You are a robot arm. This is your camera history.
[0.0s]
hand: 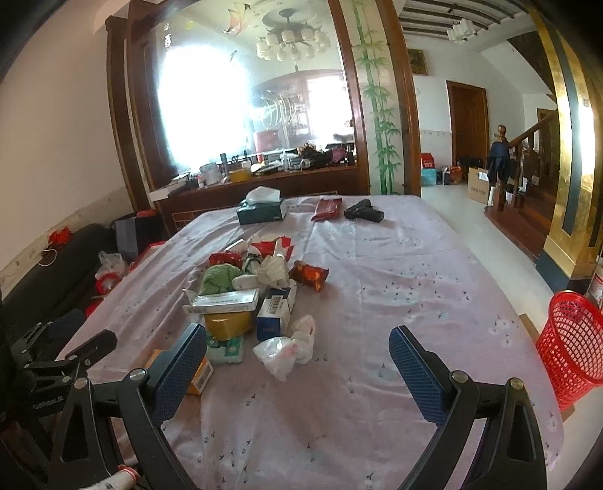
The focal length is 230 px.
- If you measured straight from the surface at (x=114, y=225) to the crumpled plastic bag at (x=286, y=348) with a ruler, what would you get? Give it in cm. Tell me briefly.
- Roughly 139.9 cm in a straight line.
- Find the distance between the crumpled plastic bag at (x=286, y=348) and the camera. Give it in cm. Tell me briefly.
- About 24.4 cm from the camera.
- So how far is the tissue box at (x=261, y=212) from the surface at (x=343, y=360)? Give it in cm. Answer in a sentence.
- My estimate is 54.8 cm.
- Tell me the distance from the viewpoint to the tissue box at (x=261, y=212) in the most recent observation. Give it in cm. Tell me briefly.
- 70.7 cm.
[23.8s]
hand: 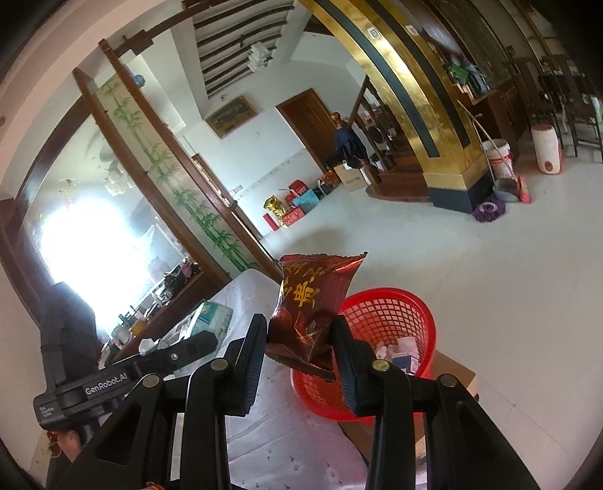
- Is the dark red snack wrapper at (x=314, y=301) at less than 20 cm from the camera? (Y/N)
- Y
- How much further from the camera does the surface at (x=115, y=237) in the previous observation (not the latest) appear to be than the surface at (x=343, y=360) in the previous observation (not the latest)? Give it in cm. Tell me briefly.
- Looks like 83.9 cm.
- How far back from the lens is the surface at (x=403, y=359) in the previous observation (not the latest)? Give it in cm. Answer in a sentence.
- I'd estimate 9.1 cm.
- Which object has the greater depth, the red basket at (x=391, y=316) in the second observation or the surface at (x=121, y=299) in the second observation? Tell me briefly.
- Farther: the surface at (x=121, y=299) in the second observation
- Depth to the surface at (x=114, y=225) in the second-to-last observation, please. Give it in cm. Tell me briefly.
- About 106.9 cm from the camera.
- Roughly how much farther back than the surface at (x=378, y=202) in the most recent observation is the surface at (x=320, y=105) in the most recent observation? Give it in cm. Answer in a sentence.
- The surface at (x=320, y=105) in the most recent observation is farther by 158.2 cm.
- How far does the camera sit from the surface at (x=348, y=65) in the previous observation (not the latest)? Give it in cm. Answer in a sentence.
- Its depth is about 71.5 cm.
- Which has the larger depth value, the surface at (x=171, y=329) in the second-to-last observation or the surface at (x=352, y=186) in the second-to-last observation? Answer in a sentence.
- I think the surface at (x=352, y=186) in the second-to-last observation.
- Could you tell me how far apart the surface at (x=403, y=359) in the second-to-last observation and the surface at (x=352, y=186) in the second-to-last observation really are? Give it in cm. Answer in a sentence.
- I'd say 99.0 cm.
